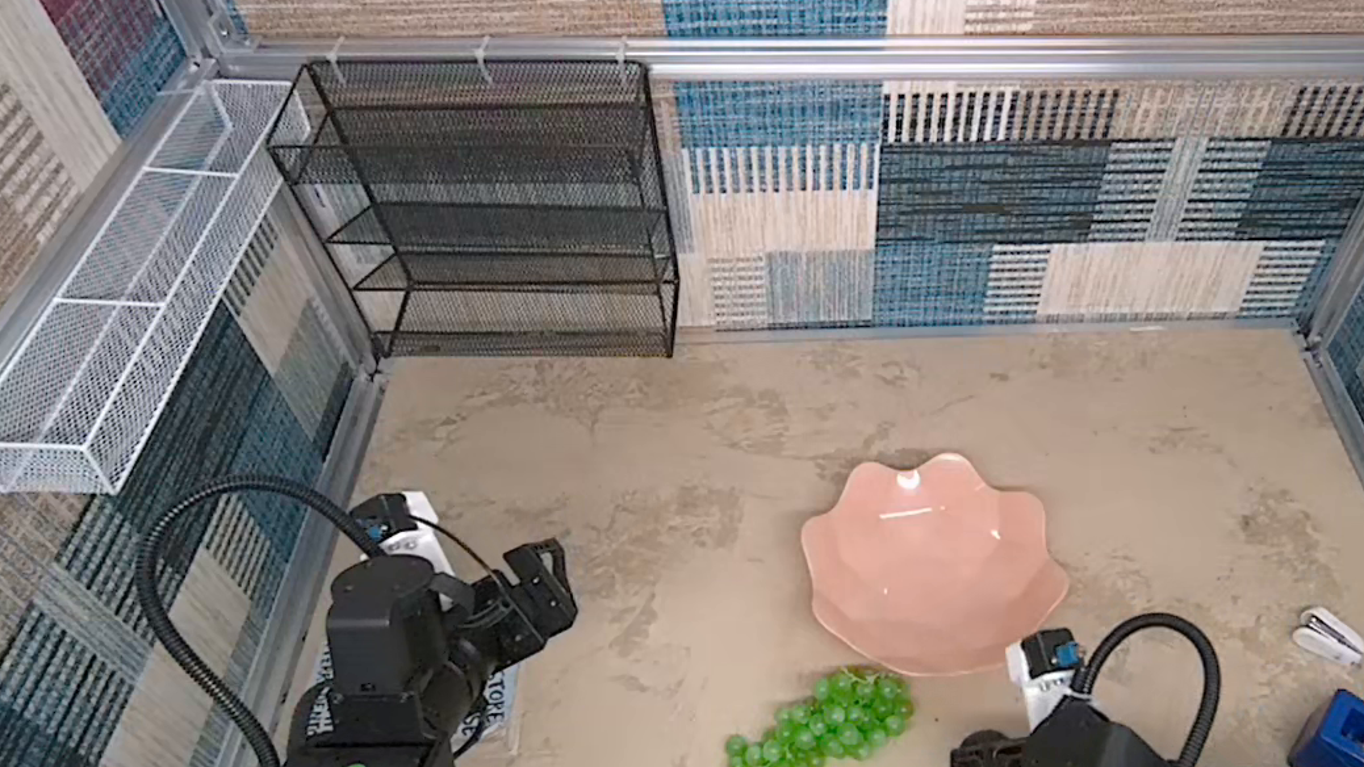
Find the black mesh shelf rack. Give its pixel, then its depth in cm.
(468, 208), 113.2 cm
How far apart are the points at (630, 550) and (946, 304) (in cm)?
50.7
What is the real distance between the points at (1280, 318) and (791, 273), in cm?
63.1
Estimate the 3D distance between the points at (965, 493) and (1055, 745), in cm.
43.8
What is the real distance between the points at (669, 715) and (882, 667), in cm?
20.5
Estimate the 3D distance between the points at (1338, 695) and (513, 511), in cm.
81.9
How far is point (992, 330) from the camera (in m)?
1.286
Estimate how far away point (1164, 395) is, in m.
1.176
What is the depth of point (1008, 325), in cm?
127.9
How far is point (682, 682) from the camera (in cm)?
94.5
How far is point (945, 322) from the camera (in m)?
1.277
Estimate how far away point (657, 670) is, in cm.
95.3
